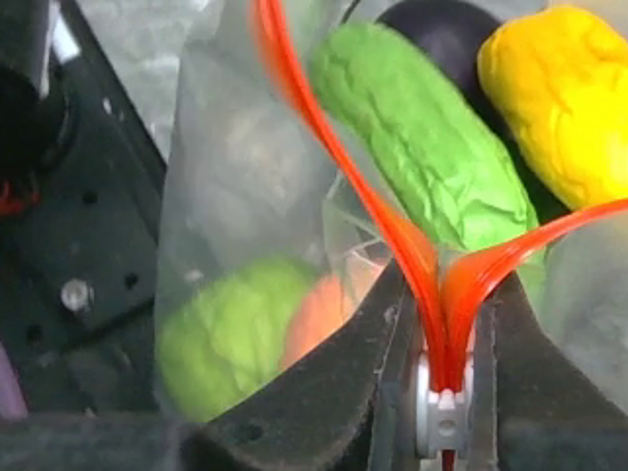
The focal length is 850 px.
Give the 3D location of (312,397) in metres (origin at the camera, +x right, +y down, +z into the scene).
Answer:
(0.000, 0.016, 0.088)

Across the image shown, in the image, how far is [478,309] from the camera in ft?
0.374

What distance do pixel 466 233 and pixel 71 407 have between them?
193 mm

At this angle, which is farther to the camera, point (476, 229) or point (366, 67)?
point (366, 67)

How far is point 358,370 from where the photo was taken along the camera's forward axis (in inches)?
3.72

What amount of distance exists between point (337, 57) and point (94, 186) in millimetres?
152

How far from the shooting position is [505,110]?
0.851ft

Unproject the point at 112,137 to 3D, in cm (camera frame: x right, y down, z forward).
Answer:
(-8.3, -4.2, 38.2)

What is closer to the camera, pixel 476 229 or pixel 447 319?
pixel 447 319

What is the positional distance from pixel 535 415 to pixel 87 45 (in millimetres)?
360

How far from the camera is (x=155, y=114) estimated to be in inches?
15.44

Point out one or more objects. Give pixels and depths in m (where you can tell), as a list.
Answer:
- dark purple eggplant (443, 26): 0.282 m
- orange (319, 313)

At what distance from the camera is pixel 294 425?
80mm

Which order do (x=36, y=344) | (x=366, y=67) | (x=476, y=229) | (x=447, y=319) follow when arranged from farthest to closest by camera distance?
1. (x=36, y=344)
2. (x=366, y=67)
3. (x=476, y=229)
4. (x=447, y=319)

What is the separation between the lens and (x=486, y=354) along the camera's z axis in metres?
0.097

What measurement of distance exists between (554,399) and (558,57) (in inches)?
7.46

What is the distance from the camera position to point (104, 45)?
403 mm

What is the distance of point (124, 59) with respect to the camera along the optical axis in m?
0.401
